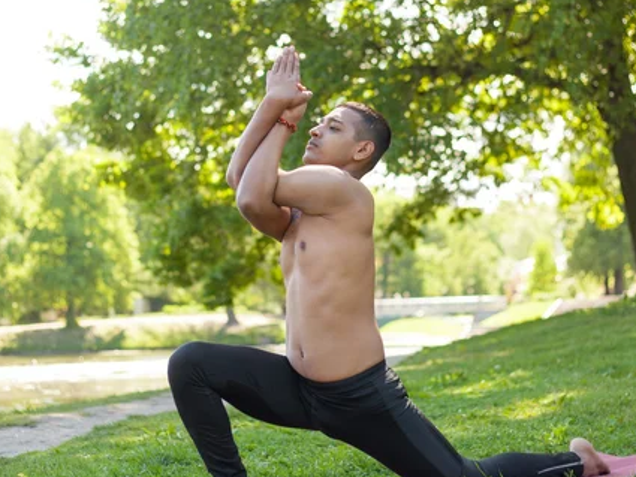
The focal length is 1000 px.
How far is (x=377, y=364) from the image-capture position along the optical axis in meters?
4.47

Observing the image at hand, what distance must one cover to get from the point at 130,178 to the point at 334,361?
1946 centimetres

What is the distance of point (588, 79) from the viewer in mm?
16826

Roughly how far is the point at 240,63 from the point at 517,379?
8244mm

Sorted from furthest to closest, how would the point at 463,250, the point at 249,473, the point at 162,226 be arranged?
the point at 463,250, the point at 162,226, the point at 249,473

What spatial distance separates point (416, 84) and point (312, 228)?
13.9 metres

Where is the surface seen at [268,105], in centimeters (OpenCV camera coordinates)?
(-22, -58, 437)

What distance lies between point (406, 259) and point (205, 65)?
5727 cm

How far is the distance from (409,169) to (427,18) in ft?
8.34

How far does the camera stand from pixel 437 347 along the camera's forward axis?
20433 millimetres

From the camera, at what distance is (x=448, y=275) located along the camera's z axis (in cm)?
7587

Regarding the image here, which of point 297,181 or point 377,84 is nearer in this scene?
point 297,181

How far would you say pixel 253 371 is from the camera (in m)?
4.45

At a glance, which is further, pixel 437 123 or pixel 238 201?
pixel 437 123

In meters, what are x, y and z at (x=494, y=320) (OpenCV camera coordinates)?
(7.63, 3.56, 43.78)

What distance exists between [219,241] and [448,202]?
515 centimetres

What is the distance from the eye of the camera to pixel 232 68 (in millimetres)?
16920

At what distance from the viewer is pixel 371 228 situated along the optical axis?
14.8ft

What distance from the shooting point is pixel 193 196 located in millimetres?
21597

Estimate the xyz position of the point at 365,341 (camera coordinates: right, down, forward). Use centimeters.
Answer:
(21, 45, 442)

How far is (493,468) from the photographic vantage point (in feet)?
15.5

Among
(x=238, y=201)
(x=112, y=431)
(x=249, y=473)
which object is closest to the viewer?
(x=238, y=201)
